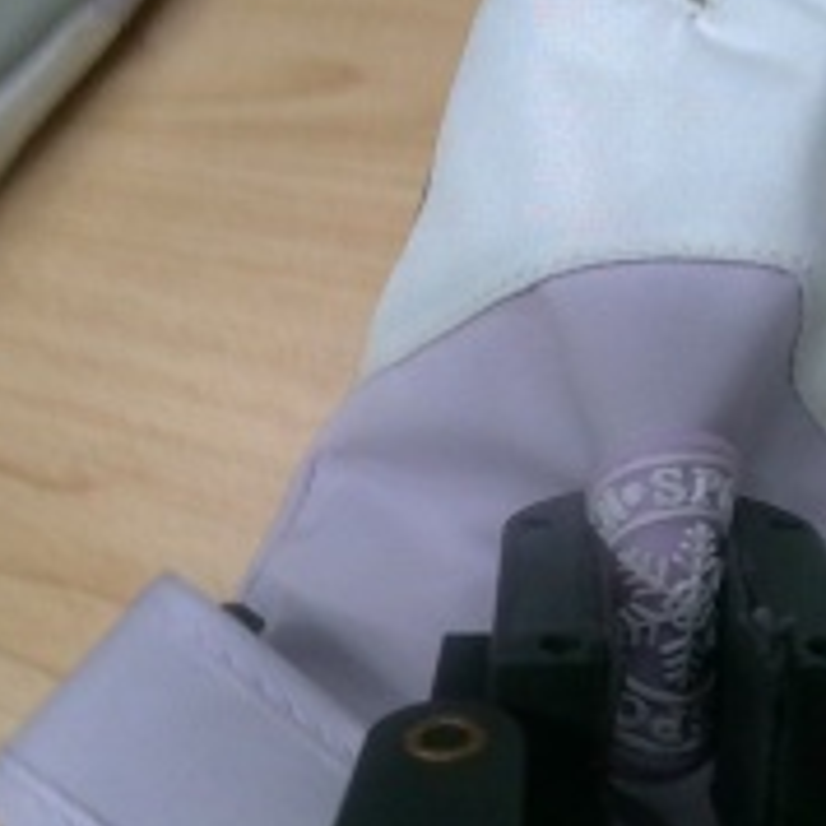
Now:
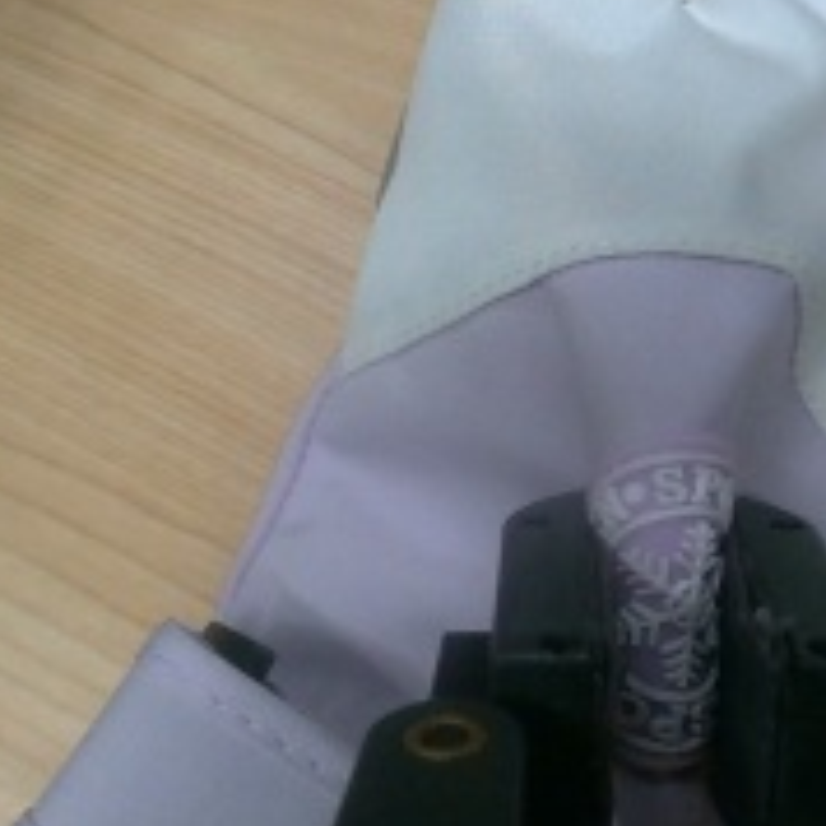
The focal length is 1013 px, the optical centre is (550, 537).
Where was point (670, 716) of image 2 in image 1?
moved
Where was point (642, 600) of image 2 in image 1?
moved
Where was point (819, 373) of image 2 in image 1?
moved
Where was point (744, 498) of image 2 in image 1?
moved
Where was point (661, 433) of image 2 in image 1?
moved
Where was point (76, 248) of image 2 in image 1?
out of view
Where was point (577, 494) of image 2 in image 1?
moved
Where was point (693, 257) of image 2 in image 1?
moved
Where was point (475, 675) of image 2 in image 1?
on the gripper
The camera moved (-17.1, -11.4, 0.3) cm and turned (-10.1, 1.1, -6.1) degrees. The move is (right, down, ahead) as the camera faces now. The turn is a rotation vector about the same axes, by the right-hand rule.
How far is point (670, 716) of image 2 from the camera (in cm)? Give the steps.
Same point in image 1: it moved, so can't triangulate
Depth by eye ≈ 9.3 cm
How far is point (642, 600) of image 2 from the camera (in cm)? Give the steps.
Same point in image 1: it moved, so can't triangulate
Depth by eye ≈ 9.3 cm
